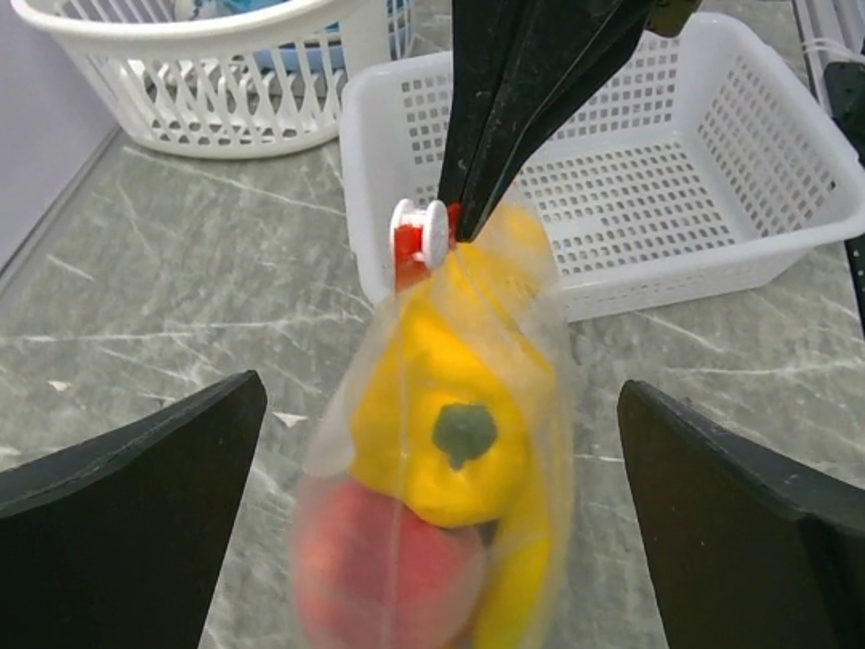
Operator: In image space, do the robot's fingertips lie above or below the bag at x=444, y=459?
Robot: above
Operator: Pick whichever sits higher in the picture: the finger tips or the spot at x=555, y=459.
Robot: the finger tips
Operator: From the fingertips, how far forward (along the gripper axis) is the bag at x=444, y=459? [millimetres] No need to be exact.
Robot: 15
